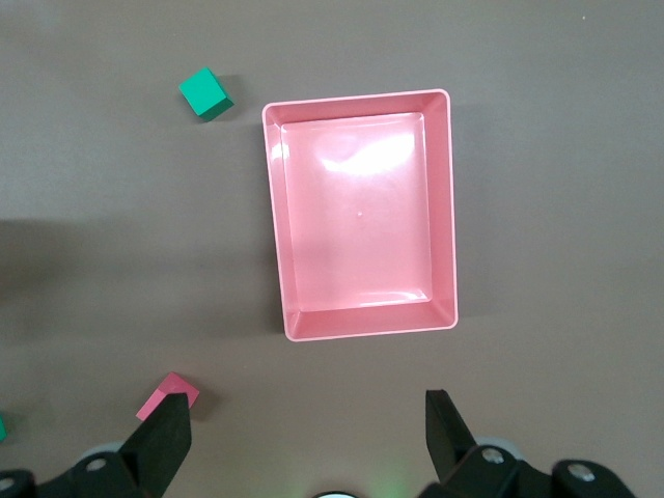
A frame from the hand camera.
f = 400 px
Prompt: The spot at pixel column 213, row 132 is it farther from camera than the spot at pixel column 381, row 99? Yes or no?
Response: Yes

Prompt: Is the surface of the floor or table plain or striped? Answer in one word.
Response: Plain

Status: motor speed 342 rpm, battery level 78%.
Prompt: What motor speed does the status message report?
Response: The reported motor speed is 342 rpm.

Prompt: Find the depth of the pink bin @ column 447, row 208. (in m) Round it.
Response: It's about 0.55 metres away.

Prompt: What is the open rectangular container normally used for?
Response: Holding or sorting items

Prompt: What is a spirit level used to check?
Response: A spirit level is used to check whether a surface is perfectly horizontal or vertical.

Prompt: Please determine how far apart the spot at pixel column 223, row 344 and the pink bin @ column 447, row 208 are. (in m) Round it.
Response: About 0.42 metres apart.

Prompt: Work out how far the spot at pixel column 381, row 99 is from the spot at pixel column 176, row 100. (in m) Round it.
Response: 0.31 metres

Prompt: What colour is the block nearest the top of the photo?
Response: Green

